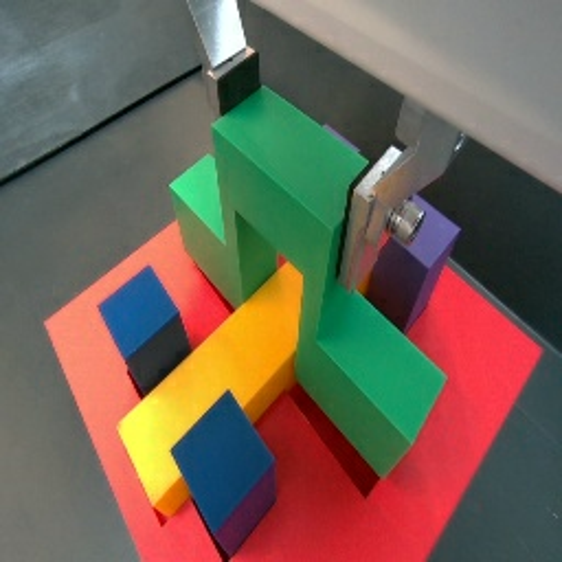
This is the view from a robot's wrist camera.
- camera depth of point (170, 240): 10.2in.
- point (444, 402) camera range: 7.8in.
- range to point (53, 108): 15.2in.
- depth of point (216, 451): 5.3in.
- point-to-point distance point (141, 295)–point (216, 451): 2.8in.
